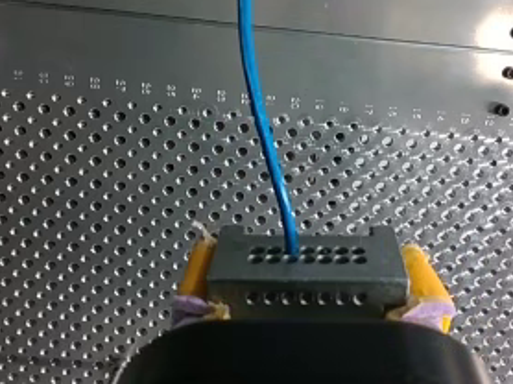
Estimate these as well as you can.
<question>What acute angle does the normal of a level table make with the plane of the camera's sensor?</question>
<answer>72°.</answer>
